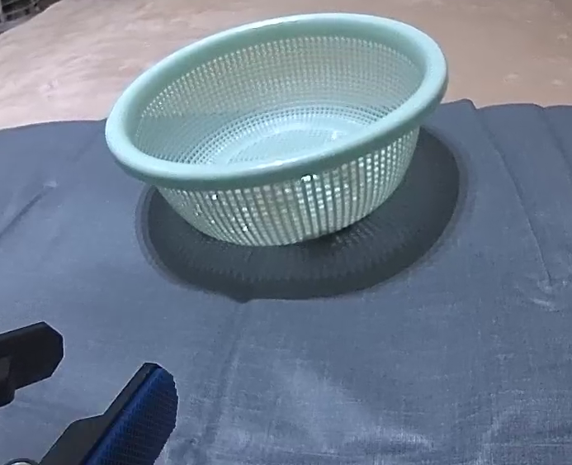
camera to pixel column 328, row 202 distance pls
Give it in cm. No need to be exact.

Roughly 25 cm.

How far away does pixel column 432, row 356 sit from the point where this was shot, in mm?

206 mm, roughly.

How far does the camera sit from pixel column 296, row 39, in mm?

That's 366 mm.

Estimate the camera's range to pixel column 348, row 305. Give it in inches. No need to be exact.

Close to 9 in.

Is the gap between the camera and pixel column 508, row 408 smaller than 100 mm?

no

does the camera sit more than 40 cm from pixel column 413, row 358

no

